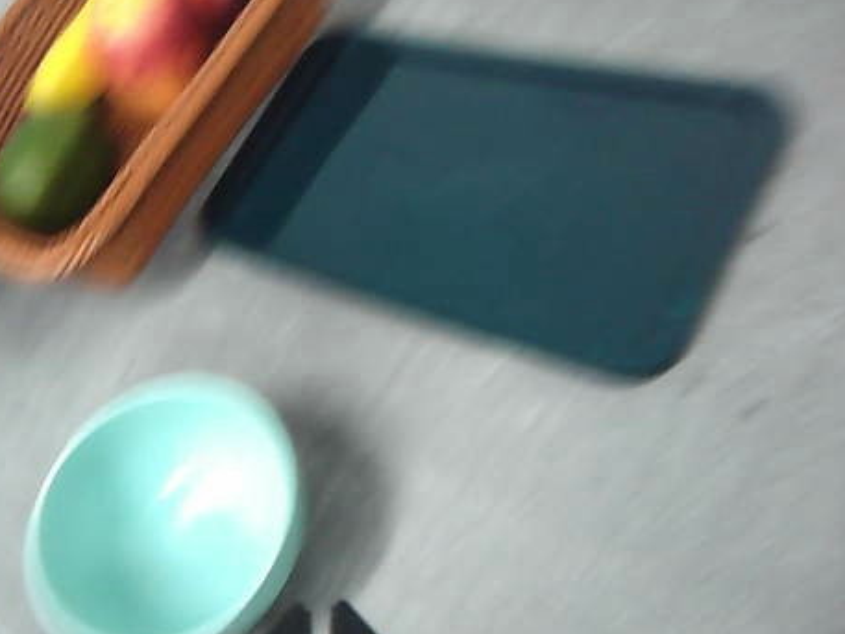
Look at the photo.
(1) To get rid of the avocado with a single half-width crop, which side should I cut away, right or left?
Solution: Left
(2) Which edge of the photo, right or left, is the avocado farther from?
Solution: Right
